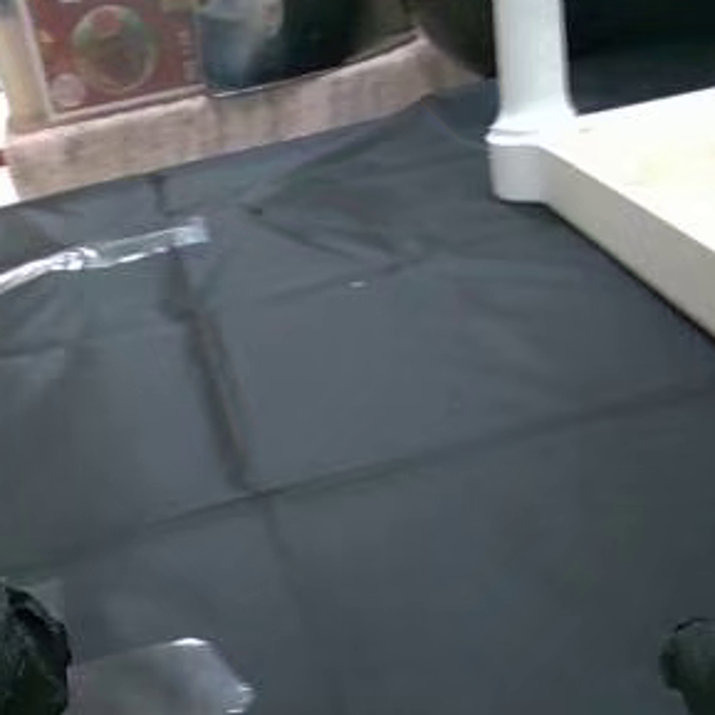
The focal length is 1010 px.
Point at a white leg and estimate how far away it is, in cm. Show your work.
Position in the image: (530, 16)
Endpoints: (498, 51), (565, 51)
Span in the image = 565 - 498 = 67 px
True span ≈ 4.1 cm
Distance = focal length × true span / span in the image = 1010 × 4.1 / 67 = 61.8 cm
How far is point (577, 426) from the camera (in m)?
0.378
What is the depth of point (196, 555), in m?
0.348
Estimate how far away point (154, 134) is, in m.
1.146
